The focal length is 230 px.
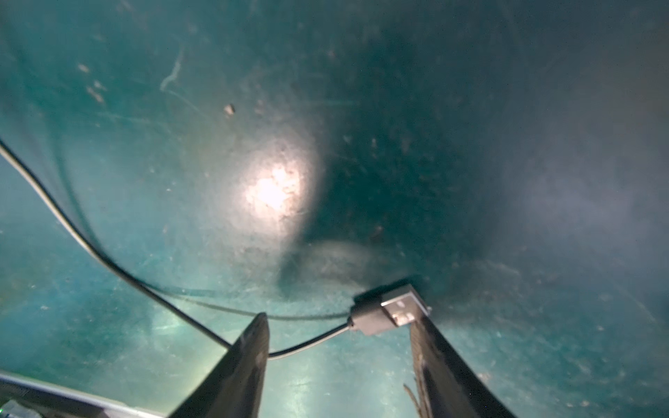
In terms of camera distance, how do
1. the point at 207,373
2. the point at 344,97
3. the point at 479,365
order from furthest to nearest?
1. the point at 207,373
2. the point at 479,365
3. the point at 344,97

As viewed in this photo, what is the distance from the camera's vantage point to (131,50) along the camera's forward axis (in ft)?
0.218

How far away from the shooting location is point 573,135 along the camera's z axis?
57mm

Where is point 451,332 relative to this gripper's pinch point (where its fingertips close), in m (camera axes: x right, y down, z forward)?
(0.047, 0.001, 0.000)

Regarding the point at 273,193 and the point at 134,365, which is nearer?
the point at 273,193

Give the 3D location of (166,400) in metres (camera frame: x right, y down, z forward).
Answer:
(-0.135, 0.153, 0.189)

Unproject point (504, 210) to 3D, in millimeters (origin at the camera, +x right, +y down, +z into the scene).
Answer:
(50, 4, 68)

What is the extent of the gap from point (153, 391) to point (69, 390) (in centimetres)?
11.6

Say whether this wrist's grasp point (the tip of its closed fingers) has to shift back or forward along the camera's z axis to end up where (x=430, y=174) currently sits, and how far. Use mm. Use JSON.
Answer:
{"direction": "back", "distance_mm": 28}

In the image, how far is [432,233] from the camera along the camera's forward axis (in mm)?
76

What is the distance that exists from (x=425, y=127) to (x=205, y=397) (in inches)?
3.55

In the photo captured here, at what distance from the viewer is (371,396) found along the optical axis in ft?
0.423

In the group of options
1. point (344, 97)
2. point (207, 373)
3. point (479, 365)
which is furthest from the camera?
point (207, 373)

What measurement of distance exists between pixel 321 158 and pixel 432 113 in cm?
3.2

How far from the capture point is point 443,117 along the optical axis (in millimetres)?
60

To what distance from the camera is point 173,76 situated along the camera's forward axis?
6.8cm

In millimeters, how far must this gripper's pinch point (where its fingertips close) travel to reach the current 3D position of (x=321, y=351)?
32

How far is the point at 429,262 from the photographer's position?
8.1cm

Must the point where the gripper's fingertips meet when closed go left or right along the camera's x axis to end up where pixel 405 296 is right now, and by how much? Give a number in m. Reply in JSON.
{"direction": "right", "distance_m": 0.025}

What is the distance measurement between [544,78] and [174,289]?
15.7 cm

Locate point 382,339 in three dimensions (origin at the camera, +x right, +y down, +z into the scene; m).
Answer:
(0.022, 0.059, 0.105)

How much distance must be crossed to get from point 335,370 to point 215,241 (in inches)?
3.50

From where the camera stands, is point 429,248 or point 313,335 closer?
point 429,248

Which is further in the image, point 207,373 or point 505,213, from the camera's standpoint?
point 207,373

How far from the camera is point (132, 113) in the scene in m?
0.075

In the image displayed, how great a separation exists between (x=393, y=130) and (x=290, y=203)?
1.57 inches

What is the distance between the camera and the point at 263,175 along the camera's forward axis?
7.7 centimetres
